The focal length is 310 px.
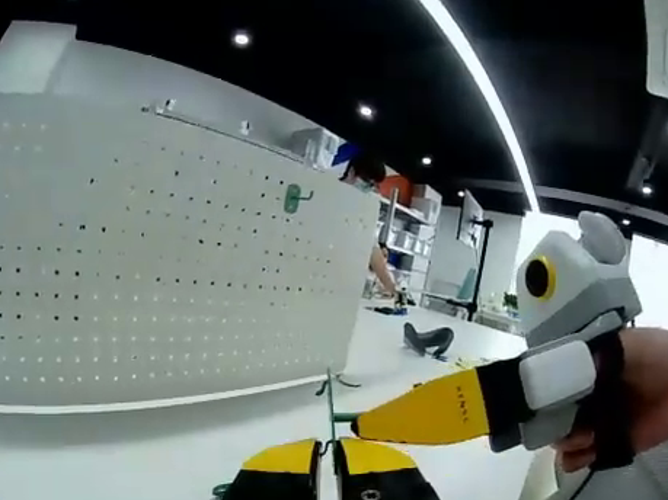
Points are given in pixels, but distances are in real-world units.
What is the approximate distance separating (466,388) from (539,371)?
3.0 cm

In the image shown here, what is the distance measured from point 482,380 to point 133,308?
0.36 m

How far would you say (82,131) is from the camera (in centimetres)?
23.4

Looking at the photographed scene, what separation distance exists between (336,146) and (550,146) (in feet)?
9.10

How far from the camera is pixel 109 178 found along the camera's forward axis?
0.884ft

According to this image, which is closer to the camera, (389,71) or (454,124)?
(389,71)

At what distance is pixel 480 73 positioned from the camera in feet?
6.13

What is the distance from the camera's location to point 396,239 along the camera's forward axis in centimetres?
415.6

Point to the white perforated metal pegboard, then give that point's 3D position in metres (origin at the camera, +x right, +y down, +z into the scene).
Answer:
(140, 273), at (-0.226, 0.021, 0.310)

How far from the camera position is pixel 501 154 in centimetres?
392.8

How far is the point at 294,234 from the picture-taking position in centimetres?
47.2

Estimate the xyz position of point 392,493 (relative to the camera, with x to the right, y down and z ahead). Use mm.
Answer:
(16, 60, 58)

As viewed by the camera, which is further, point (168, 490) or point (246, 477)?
point (168, 490)

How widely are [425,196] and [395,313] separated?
148.73 inches

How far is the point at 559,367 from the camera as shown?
86 mm

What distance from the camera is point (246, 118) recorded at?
295.5cm

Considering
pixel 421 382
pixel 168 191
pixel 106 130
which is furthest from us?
pixel 421 382

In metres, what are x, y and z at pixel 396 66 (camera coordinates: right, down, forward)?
(0.644, -1.913, 2.719)

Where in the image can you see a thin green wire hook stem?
(338, 417)
